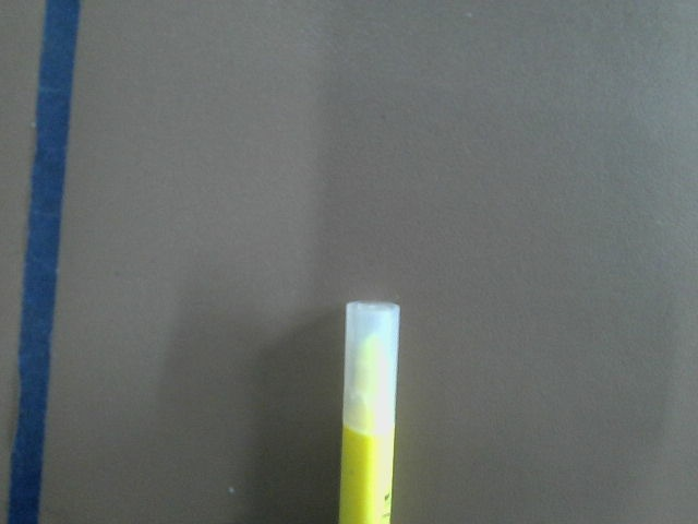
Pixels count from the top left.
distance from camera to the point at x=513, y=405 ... 0.158 m.
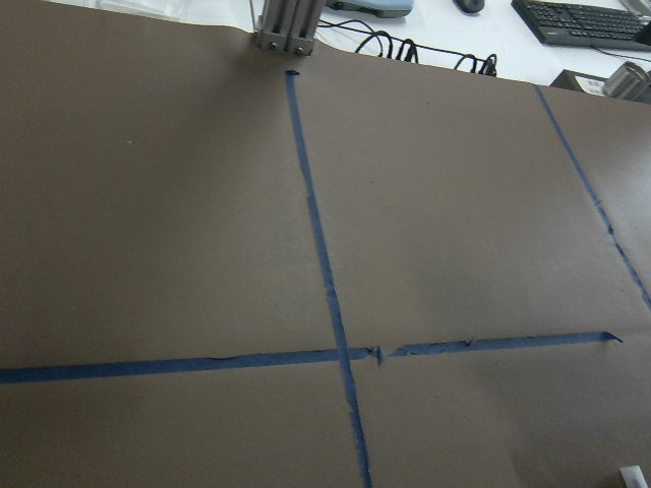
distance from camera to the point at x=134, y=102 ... 0.466 m.
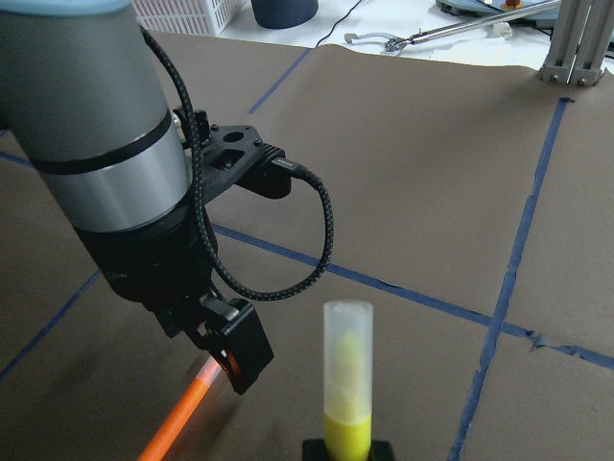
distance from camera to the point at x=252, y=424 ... 0.359 m.
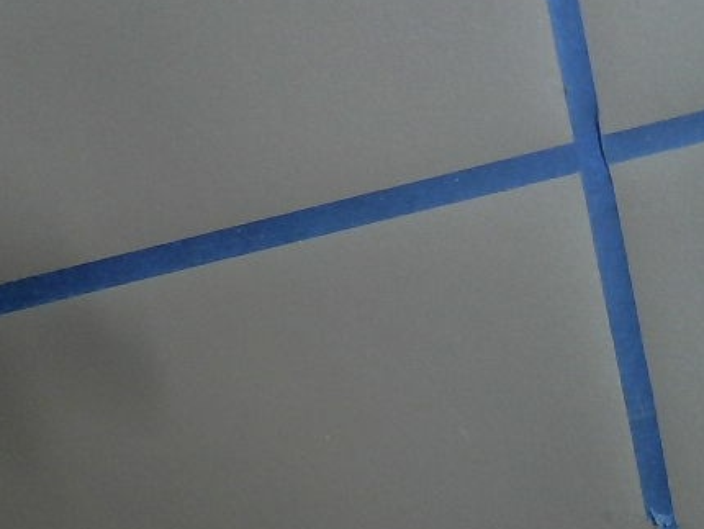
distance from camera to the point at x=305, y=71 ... 0.255 m.
